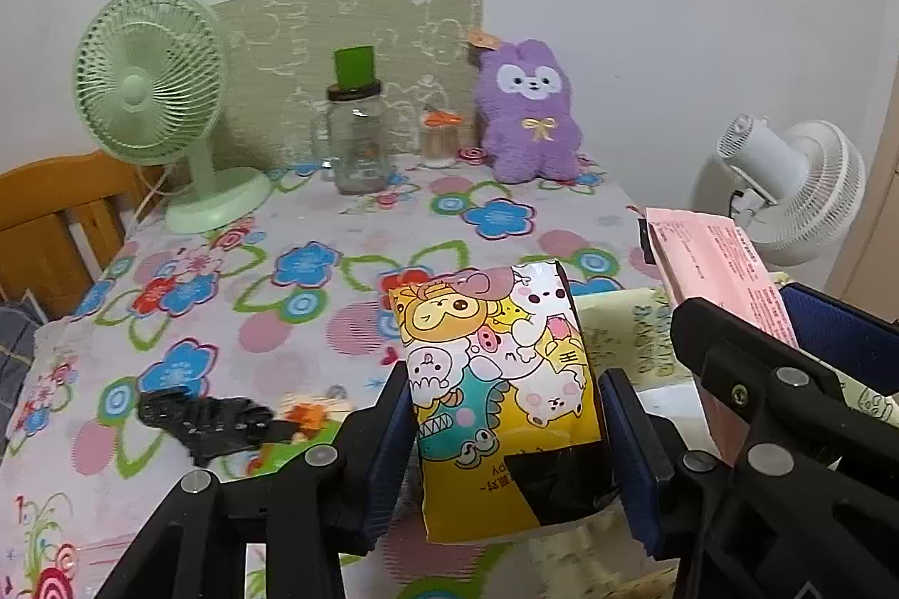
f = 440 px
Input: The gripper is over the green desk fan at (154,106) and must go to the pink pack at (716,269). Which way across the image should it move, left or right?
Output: right
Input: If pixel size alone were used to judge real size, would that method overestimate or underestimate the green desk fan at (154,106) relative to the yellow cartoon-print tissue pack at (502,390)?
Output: underestimate
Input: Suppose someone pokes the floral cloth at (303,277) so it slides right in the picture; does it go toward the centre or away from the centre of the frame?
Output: toward the centre
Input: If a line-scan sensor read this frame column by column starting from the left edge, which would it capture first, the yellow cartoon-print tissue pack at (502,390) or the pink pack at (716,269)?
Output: the yellow cartoon-print tissue pack
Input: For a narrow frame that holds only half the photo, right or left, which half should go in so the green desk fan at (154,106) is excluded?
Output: right
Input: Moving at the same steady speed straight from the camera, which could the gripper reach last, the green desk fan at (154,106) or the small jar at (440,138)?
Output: the small jar
